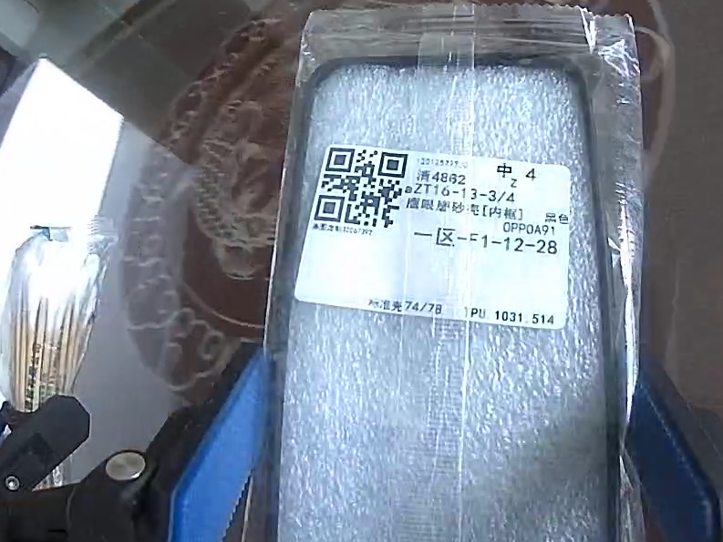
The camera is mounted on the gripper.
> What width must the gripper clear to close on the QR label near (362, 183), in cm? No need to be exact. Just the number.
2
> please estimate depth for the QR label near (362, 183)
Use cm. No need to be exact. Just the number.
13
